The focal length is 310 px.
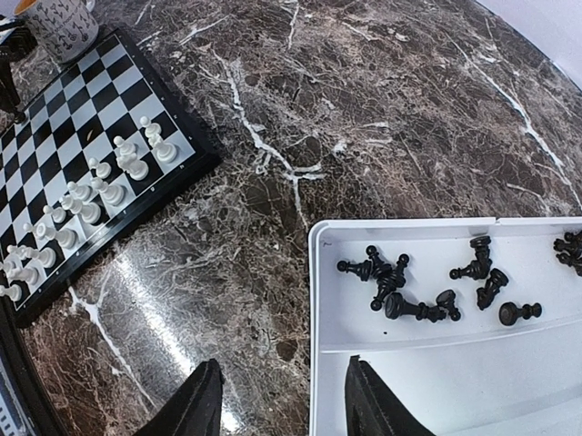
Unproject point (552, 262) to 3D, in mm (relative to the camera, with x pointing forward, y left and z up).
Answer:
(201, -237, -38)

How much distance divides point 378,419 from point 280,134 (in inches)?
9.39

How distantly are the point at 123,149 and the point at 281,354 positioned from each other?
0.219 m

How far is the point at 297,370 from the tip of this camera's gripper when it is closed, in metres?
0.132

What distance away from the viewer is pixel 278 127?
26.9 cm

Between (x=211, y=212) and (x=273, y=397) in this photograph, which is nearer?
(x=273, y=397)

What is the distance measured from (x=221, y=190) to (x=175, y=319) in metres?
0.113

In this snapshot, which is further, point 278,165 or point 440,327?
point 278,165

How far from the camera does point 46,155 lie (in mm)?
278

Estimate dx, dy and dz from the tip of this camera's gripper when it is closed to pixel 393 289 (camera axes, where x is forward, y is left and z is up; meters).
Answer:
(0.112, -0.077, 0.002)

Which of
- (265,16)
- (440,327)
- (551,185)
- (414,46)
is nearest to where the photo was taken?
(440,327)

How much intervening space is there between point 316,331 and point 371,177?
13.2 centimetres

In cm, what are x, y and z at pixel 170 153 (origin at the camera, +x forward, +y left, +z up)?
(25.0, 9.5, 5.5)

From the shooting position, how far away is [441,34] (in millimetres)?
285

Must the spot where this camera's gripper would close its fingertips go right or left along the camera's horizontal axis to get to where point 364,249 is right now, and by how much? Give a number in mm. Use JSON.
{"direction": "right", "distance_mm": 60}

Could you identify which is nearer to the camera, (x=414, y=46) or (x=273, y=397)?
(x=273, y=397)

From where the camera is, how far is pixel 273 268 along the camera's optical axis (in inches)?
9.25

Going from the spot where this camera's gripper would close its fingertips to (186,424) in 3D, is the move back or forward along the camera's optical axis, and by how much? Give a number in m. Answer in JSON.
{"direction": "back", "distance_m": 0.032}

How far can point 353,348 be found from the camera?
205mm

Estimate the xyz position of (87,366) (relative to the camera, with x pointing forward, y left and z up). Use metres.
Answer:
(0.226, 0.179, -0.136)

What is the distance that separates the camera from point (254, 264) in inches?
9.33

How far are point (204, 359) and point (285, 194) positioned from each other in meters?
0.146

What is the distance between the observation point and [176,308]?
234mm

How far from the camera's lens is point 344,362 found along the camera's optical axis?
0.670ft

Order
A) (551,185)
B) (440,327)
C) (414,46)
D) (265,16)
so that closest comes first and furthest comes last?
(440,327)
(551,185)
(414,46)
(265,16)

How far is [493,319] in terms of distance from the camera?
0.197 meters

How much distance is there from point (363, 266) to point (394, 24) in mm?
279
